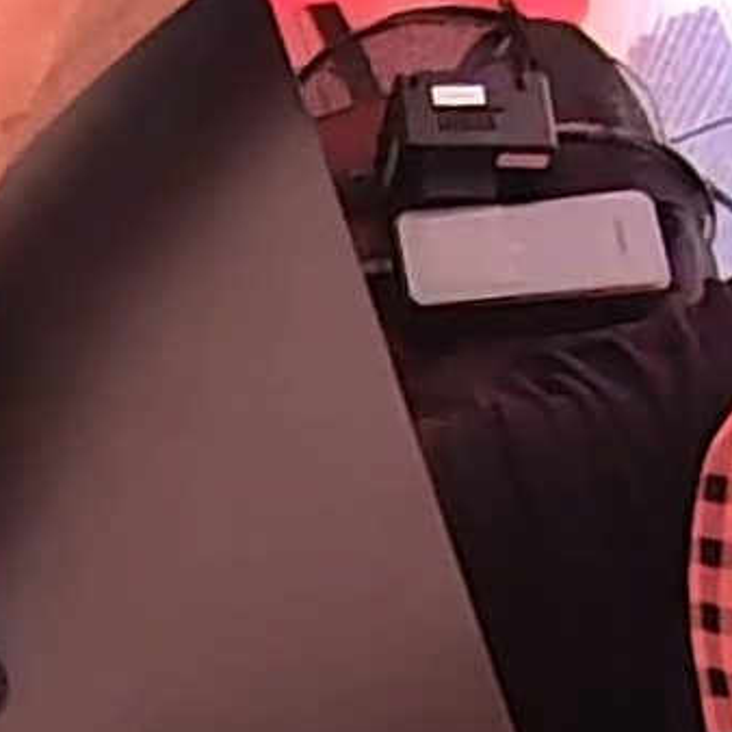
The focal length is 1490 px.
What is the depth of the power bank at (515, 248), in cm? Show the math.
Opposite edges: (400, 259), (664, 240)
Real span ≈ 13.0 cm
Span in pixels = sqrt((664 - 400)^2 + (259 - 240)^2) = 265 px
Depth = focal length * real span / span in pixels = 1490 * 13.0 / 265 = 73.1 cm
